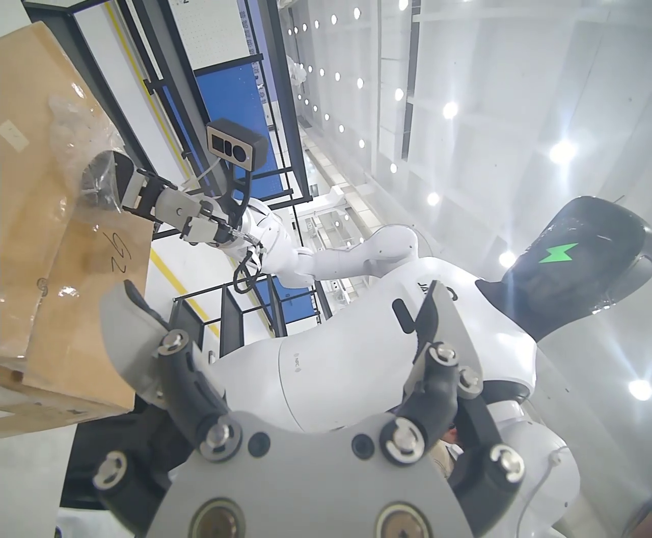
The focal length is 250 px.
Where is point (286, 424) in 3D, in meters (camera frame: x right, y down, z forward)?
(-0.049, 0.292, 0.466)

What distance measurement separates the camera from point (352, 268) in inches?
24.89

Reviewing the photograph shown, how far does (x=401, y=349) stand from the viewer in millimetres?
401

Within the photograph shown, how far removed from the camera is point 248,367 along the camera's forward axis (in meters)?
0.52

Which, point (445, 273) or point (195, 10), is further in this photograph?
point (195, 10)

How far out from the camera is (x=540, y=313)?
0.41 metres

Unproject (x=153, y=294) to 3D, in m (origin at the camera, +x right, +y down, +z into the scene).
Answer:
(-1.016, 0.134, 1.538)

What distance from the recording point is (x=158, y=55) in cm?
62.2

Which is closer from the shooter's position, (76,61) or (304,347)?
(304,347)

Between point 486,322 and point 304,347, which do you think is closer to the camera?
point 486,322

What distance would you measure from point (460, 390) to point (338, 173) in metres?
6.65

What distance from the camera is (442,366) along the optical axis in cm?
7.9

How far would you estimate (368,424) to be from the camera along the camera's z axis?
0.190ft

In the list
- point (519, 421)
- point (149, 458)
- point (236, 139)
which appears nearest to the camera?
point (149, 458)

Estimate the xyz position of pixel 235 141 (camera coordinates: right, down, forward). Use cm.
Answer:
(-8.3, -14.5, 26.4)

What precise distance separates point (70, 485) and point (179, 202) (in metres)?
0.74

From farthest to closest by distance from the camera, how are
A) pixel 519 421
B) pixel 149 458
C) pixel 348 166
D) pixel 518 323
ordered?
pixel 348 166, pixel 518 323, pixel 519 421, pixel 149 458

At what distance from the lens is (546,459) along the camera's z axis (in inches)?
10.74

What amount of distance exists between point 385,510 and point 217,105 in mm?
3158

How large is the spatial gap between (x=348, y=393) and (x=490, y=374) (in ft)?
0.75

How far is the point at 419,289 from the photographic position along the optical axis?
16.59 inches

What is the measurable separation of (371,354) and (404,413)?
395 mm

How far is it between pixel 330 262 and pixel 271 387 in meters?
0.32
